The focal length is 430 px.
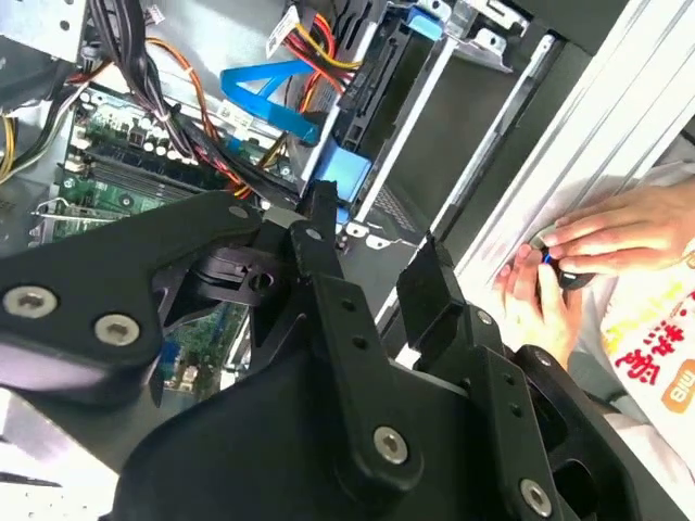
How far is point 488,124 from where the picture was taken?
0.255 metres

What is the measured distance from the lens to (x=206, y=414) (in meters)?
0.062

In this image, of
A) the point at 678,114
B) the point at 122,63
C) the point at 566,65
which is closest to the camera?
the point at 566,65

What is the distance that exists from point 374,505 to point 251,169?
27.1 cm

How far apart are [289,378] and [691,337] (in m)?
0.701

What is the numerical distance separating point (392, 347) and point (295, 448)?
229mm

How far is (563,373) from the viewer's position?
0.114 metres

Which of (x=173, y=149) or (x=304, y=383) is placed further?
(x=173, y=149)

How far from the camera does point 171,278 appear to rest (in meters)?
0.082

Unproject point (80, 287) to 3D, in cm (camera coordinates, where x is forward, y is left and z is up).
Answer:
(6.6, 4.1, -0.4)

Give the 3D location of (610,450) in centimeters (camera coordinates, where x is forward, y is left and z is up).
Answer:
(8.9, -5.6, -4.0)

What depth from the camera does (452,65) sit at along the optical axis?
32.6cm

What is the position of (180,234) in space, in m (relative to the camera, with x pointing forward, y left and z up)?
(0.088, 0.033, 0.005)

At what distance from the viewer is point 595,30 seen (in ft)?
0.676

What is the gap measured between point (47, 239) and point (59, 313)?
1.116 feet

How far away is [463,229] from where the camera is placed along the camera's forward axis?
9.86 inches

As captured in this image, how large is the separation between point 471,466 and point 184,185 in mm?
330

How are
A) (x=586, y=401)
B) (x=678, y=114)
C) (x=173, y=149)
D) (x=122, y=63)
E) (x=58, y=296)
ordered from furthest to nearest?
(x=678, y=114) → (x=173, y=149) → (x=122, y=63) → (x=586, y=401) → (x=58, y=296)

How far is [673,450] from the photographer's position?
59.0cm

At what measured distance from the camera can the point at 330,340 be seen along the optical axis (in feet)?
0.251

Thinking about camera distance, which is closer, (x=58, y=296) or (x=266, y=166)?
(x=58, y=296)

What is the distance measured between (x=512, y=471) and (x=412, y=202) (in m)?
0.275
